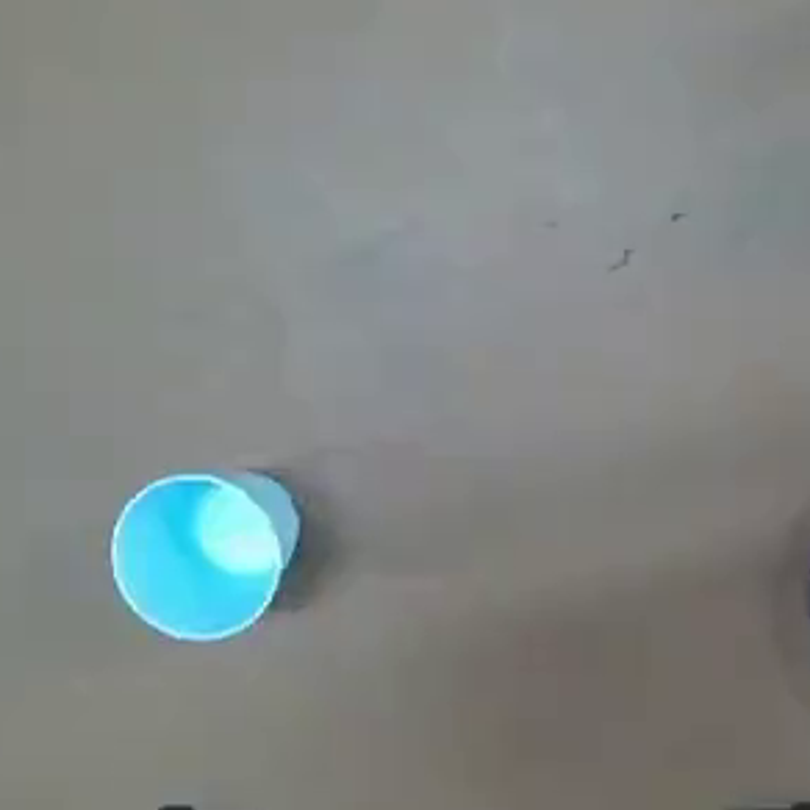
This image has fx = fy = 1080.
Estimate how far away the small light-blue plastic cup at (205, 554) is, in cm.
56.0
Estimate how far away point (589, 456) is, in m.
0.563
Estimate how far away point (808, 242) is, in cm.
54.8
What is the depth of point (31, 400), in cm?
55.1
